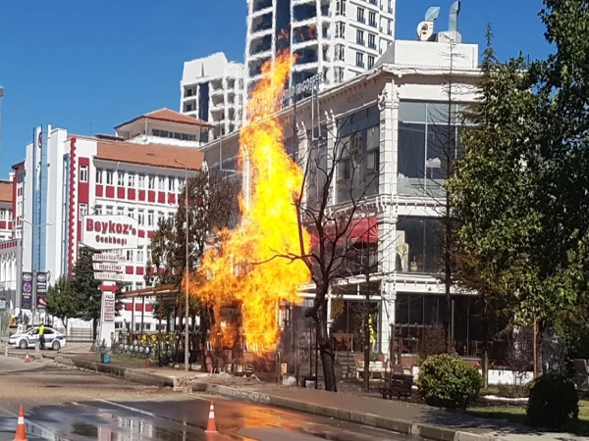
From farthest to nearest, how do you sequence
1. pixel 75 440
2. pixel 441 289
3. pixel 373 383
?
1. pixel 441 289
2. pixel 373 383
3. pixel 75 440

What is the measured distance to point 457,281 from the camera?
113 feet

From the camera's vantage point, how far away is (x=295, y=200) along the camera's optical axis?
2916 centimetres

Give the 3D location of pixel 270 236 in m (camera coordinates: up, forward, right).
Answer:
(-0.68, 38.30, -1.01)

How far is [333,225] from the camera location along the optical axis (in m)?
43.8

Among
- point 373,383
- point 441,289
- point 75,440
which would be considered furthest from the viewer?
point 441,289

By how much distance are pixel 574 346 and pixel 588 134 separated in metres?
21.8

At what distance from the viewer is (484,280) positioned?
95.0 feet

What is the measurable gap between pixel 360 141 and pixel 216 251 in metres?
10.5

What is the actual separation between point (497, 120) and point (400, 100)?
991 inches

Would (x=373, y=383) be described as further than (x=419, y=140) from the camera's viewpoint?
No

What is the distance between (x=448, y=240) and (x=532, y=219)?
12371 mm

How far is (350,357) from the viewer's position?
38.8 meters

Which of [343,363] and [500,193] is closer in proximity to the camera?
[500,193]

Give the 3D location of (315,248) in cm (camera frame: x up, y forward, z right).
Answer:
(-134, 4391, 101)

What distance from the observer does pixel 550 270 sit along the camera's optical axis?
1772 centimetres

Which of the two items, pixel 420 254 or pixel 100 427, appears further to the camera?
pixel 420 254

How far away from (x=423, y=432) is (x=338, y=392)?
8.39 m

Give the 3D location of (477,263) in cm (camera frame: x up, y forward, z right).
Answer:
(-131, 2827, 562)

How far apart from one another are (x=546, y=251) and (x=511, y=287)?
164 centimetres

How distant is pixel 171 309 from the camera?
49.3 metres

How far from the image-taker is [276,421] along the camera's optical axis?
2034 centimetres

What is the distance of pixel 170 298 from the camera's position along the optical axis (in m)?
43.3
